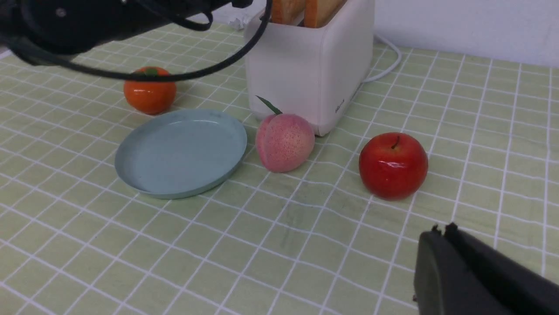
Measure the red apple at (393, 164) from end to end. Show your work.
Actual span ≈ 8.1 cm
Endpoints: (393, 132), (393, 200)
Apparent span = 200 − 132 = 68 px
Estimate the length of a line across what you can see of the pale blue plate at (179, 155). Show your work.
Actual span ≈ 18.5 cm
Endpoints: (116, 170), (246, 137)
Apparent span = √((246 − 116)² + (170 − 137)²) = 134 px
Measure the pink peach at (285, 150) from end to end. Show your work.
Actual span ≈ 7.6 cm
Endpoints: (285, 113), (285, 171)
Apparent span = 171 − 113 = 58 px
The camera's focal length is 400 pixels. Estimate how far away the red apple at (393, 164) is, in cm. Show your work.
Distance = focal length × actual span ÷ apparent span = 400 × 8.1 ÷ 68 = 47.6 cm
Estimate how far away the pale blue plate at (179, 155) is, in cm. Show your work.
Distance = focal length × actual span ÷ apparent span = 400 × 18.5 ÷ 134 = 55.2 cm
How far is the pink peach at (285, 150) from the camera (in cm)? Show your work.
Distance = focal length × actual span ÷ apparent span = 400 × 7.6 ÷ 58 = 52.4 cm
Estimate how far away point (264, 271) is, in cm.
43.0
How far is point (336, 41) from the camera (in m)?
0.49
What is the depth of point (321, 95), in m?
0.52
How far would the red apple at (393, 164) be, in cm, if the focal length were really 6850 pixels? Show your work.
Distance = focal length × actual span ÷ apparent span = 6850 × 8.1 ÷ 68 = 816.0 cm
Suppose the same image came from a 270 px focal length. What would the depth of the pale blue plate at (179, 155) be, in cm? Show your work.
Distance = focal length × actual span ÷ apparent span = 270 × 18.5 ÷ 134 = 37.3 cm
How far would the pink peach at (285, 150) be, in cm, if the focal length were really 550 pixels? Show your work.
Distance = focal length × actual span ÷ apparent span = 550 × 7.6 ÷ 58 = 72.1 cm
